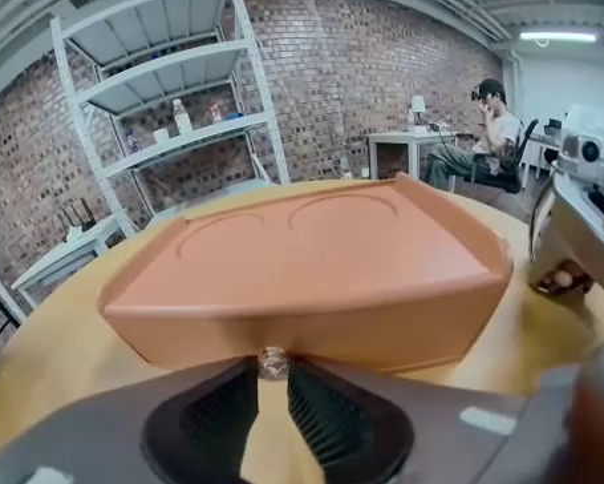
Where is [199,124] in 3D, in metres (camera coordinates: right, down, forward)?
(-0.772, -0.957, 1.350)

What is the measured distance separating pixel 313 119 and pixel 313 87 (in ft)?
0.952

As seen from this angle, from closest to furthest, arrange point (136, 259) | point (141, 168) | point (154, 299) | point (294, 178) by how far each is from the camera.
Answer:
point (154, 299), point (136, 259), point (141, 168), point (294, 178)

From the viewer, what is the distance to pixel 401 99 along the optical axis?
6.386 feet

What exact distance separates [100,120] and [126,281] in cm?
197.9

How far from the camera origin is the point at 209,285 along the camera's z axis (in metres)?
0.107

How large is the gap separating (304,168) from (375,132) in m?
0.881

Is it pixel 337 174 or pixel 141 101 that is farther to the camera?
pixel 337 174

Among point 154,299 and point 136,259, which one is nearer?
point 154,299

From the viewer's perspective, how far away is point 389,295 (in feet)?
0.278

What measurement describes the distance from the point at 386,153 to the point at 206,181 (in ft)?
6.121

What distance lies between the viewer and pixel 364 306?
0.277 feet

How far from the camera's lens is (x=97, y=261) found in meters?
0.388

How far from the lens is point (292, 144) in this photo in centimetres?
170.3

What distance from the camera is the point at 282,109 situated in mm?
1554

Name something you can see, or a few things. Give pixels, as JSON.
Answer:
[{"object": "box", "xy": [304, 269]}, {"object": "person", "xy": [490, 121]}]

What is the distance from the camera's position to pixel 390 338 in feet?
0.309

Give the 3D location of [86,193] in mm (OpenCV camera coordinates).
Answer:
(-1769, -466, 1097)
